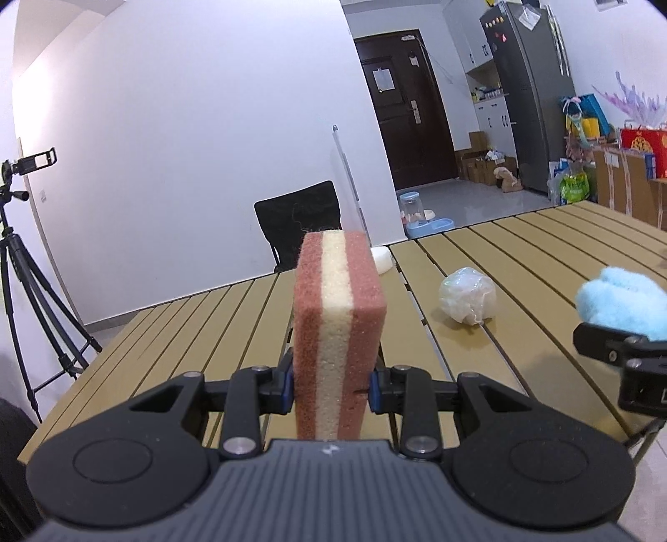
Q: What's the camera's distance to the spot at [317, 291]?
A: roughly 0.10 m
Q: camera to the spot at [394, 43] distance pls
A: roughly 3.17 m
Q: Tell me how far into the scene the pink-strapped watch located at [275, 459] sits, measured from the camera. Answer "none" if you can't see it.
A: none
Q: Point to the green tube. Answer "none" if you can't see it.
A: none
